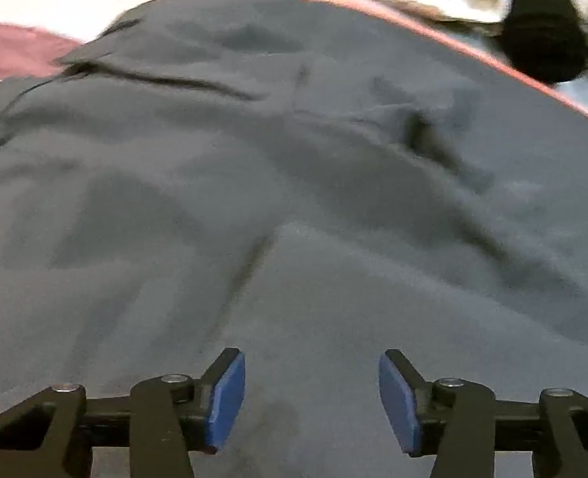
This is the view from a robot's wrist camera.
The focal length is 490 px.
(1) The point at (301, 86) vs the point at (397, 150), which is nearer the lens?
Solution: the point at (397, 150)
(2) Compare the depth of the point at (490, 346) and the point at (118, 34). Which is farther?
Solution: the point at (118, 34)
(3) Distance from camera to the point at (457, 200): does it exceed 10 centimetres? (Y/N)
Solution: Y
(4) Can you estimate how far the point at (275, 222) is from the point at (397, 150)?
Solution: 8.3 centimetres
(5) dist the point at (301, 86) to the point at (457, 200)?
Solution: 13.1 centimetres
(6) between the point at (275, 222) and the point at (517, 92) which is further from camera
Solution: the point at (517, 92)
